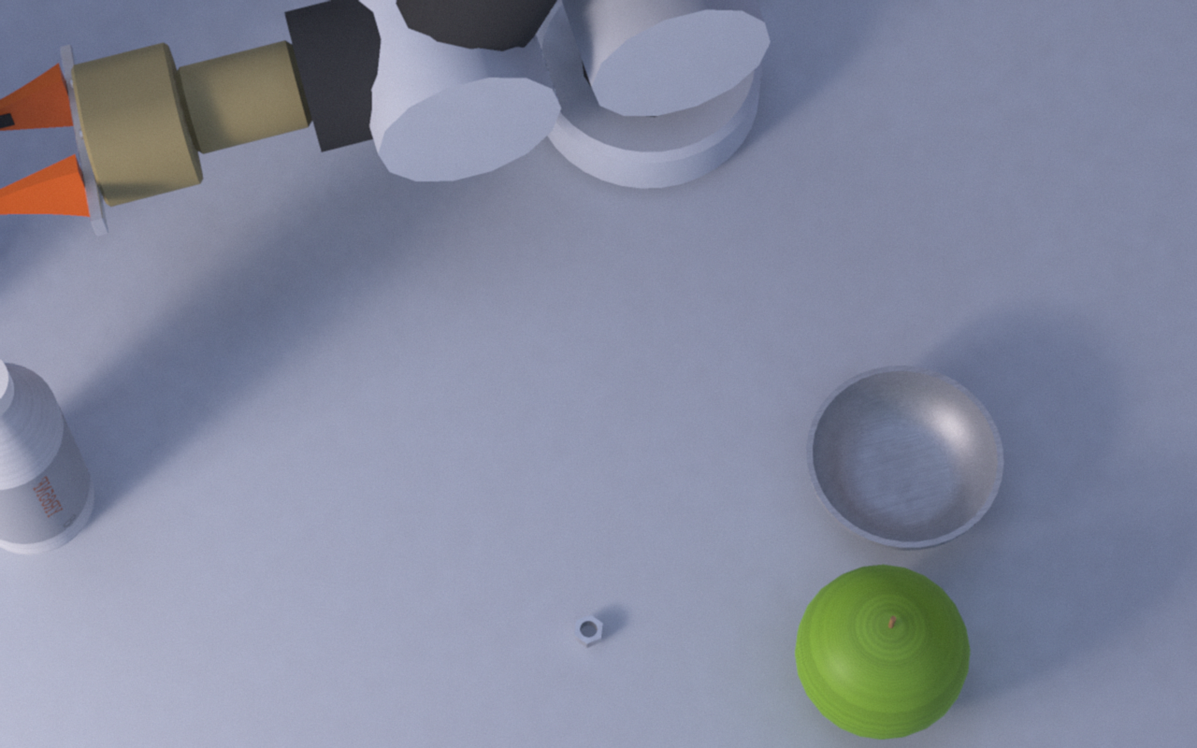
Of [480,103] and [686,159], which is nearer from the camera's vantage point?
[480,103]

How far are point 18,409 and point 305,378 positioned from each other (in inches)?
7.09

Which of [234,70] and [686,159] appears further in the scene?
[686,159]

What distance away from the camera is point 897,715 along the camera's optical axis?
1177mm

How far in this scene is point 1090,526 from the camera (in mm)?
1274

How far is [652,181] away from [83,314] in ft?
0.978

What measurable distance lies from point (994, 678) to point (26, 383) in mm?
475

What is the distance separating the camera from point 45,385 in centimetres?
119.1

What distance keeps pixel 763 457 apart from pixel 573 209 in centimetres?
16.8

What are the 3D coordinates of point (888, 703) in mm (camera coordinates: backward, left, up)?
(-1172, -131, -149)

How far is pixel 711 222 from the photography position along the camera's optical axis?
134.2 centimetres

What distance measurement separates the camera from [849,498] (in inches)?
50.13

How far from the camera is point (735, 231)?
52.76 inches

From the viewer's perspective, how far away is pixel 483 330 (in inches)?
51.80

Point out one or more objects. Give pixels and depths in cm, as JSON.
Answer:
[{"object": "nut", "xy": [588, 622], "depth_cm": 124.7}]

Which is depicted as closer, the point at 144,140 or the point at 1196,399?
the point at 144,140

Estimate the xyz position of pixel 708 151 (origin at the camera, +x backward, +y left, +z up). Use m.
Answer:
(-1.328, -0.056, 0.114)

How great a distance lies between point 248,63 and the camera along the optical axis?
1.237m
